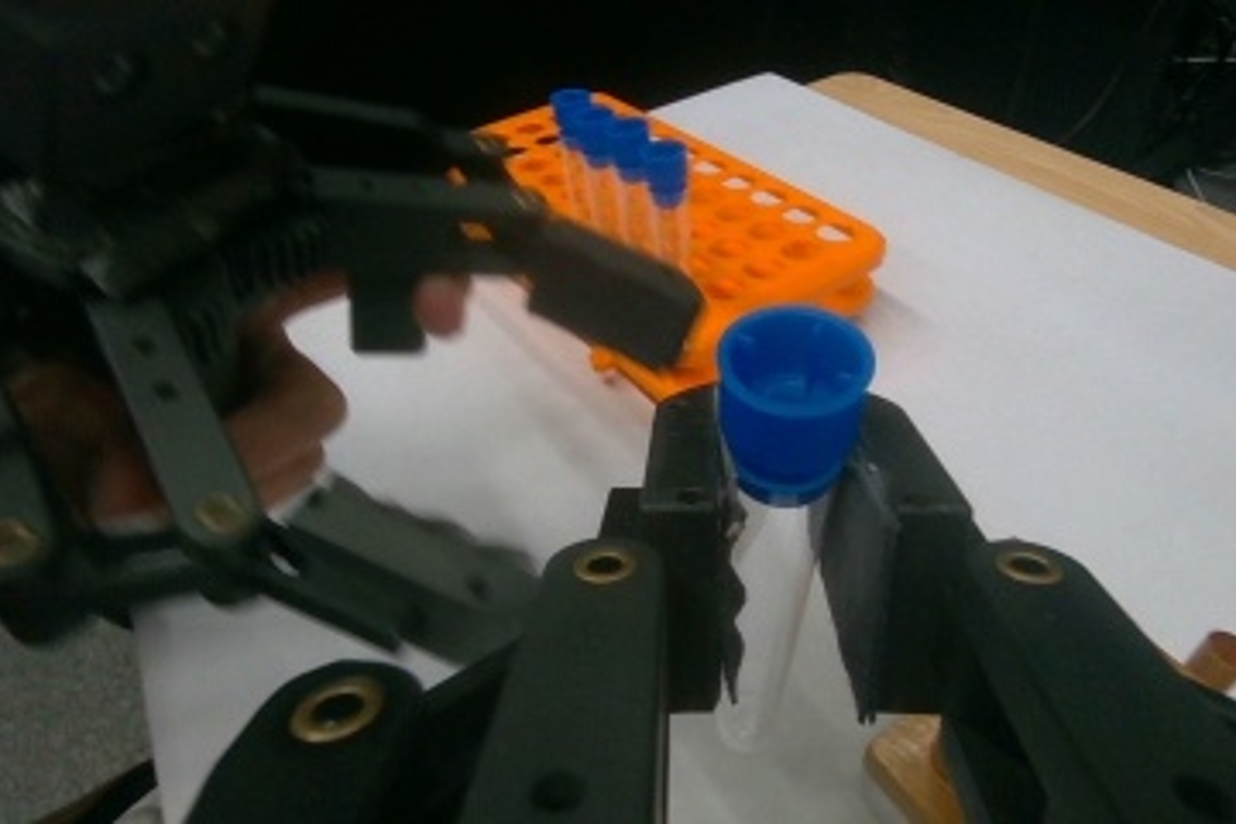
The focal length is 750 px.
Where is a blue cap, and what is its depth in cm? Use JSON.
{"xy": [794, 351], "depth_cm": 7.2}
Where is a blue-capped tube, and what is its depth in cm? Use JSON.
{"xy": [667, 156], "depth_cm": 25.5}
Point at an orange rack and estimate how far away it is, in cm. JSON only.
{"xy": [784, 248], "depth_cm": 33.3}
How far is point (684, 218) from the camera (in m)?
0.270
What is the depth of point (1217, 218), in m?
0.457
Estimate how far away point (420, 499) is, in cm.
29.7
